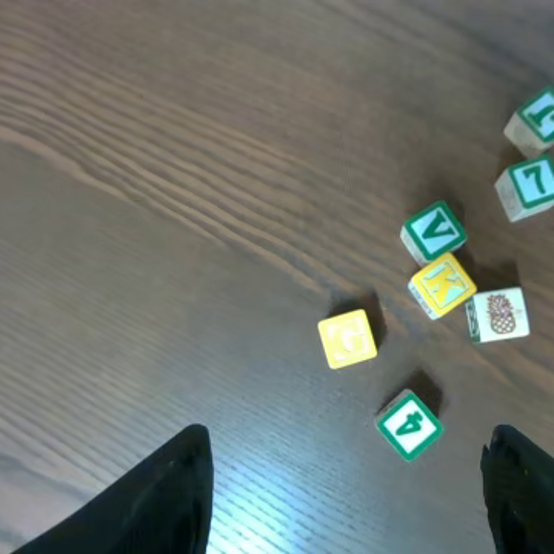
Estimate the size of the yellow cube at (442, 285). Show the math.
Actual size ~ 3.2 cm
Edge pixels: (420, 302), (462, 271)
Size in the image = sqrt((462 - 420)**2 + (302 - 271)**2) = 52 px
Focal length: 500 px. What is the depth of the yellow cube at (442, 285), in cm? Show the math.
Distance from the camera = focal length * actual size / size in the image = 500 * 3.2 / 52 = 30.8 cm
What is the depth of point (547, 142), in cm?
31.9
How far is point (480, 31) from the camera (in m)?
0.364
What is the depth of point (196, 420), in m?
0.331
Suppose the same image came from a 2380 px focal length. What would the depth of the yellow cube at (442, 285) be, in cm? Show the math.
Distance from the camera = focal length * actual size / size in the image = 2380 * 3.2 / 52 = 146.5 cm
